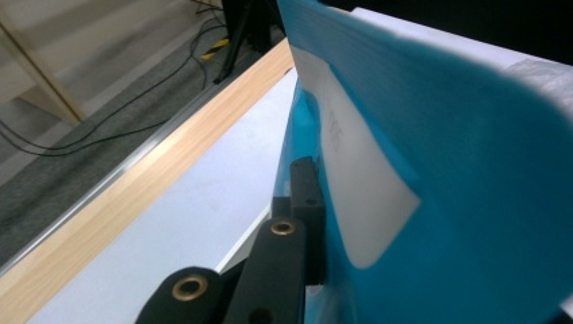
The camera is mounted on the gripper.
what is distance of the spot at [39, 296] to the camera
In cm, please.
The spot at [39, 296] lies at roughly 29.7 cm from the camera.
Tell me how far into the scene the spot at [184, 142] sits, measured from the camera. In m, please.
From the viewpoint of this photo, the spot at [184, 142] is 0.409 m away.
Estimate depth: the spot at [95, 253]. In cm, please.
Measured from the camera, the spot at [95, 253] is 32.0 cm away.
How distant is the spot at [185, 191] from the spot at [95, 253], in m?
The distance of the spot at [95, 253] from the spot at [185, 191] is about 0.115 m.
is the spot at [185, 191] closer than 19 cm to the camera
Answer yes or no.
no
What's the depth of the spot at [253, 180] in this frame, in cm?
The spot at [253, 180] lies at roughly 35.8 cm from the camera.
